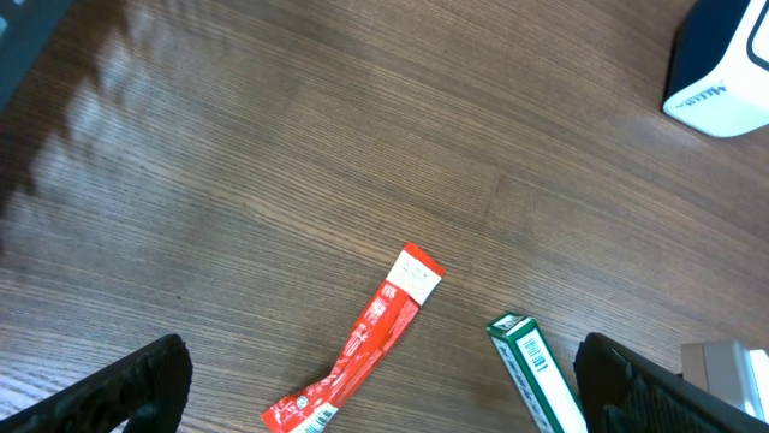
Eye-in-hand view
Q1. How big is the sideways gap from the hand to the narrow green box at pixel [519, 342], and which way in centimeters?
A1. Roughly 8.8 centimetres to the right for the narrow green box at pixel [519, 342].

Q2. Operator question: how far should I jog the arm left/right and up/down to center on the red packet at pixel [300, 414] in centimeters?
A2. Just 5.1 centimetres to the left and 14.0 centimetres down.

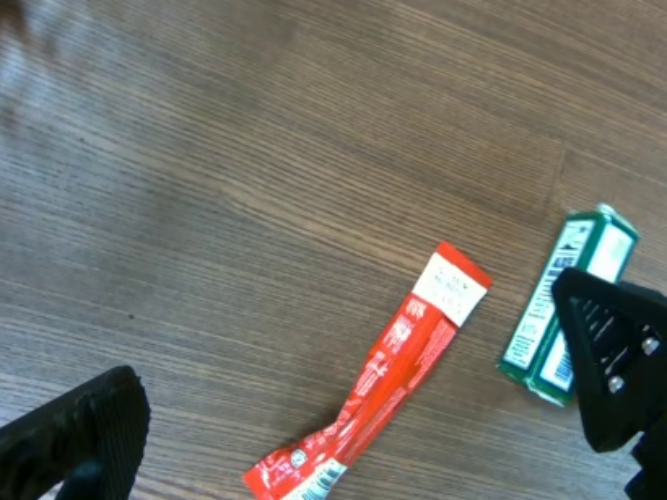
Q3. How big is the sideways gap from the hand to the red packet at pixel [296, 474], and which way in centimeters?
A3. Roughly 5.1 centimetres to the left for the red packet at pixel [296, 474].

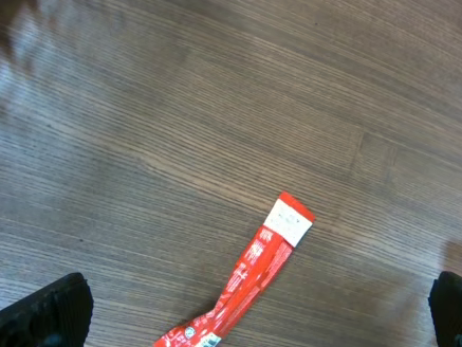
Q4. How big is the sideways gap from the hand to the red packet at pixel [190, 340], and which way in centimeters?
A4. Roughly 5.0 centimetres to the left for the red packet at pixel [190, 340].

